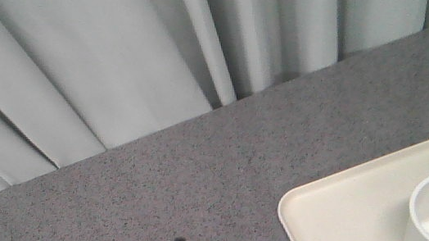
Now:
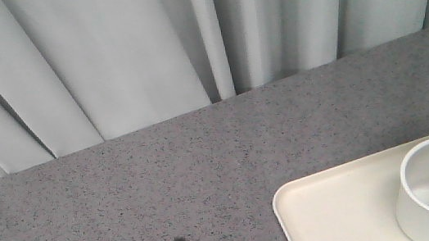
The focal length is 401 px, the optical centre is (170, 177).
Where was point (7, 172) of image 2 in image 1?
[11, 184]
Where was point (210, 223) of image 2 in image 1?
[215, 231]
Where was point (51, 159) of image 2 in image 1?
[53, 170]
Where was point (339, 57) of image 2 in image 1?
[340, 60]
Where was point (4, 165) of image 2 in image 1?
[7, 178]
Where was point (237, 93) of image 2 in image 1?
[238, 99]
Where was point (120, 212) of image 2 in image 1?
[125, 222]
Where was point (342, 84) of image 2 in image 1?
[344, 86]
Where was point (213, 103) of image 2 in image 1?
[214, 109]
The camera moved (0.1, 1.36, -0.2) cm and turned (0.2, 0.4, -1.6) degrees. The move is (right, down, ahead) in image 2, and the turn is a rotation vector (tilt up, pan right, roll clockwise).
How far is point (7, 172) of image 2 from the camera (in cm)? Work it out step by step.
Same point in image 1: (11, 184)
Lens distortion: small
Corrected for the turn = (11, 184) rotated by (-0.2, -0.4, 1.6) degrees = (8, 181)
Disparity in y = 181 - 172 = 9 px, too small to triangulate
Estimated depth ≈ 68.7 cm
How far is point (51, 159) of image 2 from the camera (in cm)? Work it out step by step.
Same point in image 1: (53, 170)
Lens distortion: small
Corrected for the turn = (53, 170) rotated by (-0.2, -0.4, 1.6) degrees = (50, 168)
Disparity in y = 168 - 159 = 9 px, too small to triangulate
Estimated depth ≈ 68.7 cm
